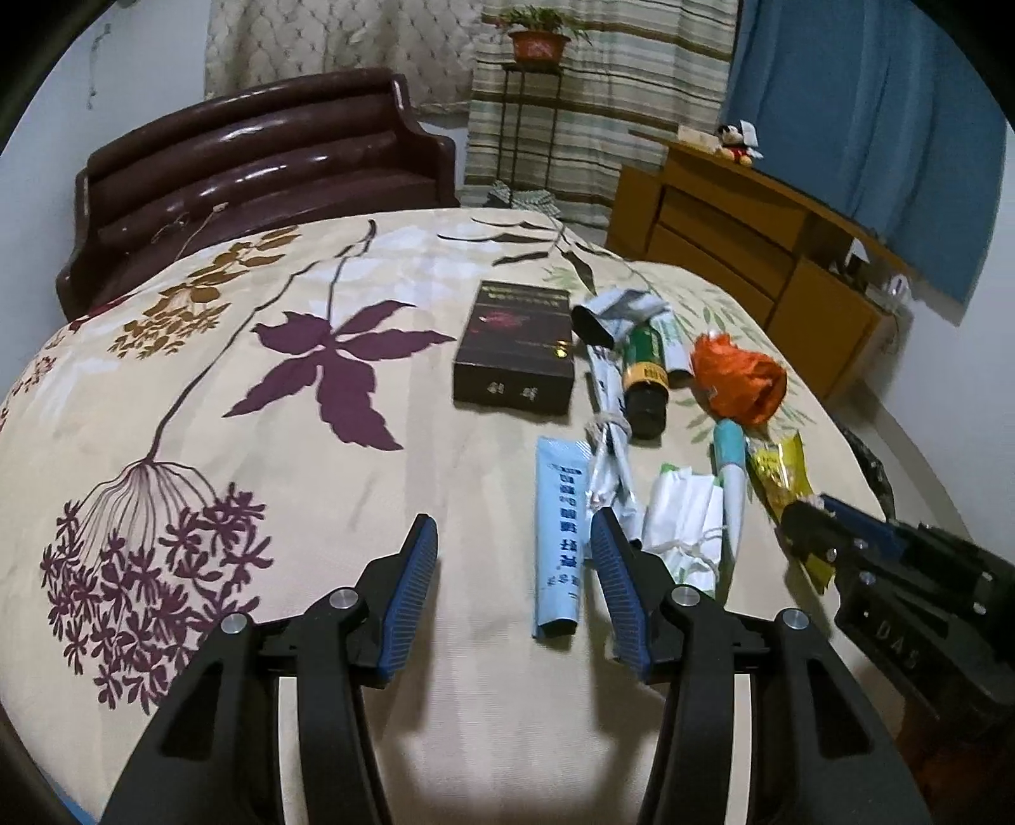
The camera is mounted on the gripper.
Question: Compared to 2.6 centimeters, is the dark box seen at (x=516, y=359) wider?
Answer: yes

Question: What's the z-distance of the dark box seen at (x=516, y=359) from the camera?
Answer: approx. 17.3 centimeters

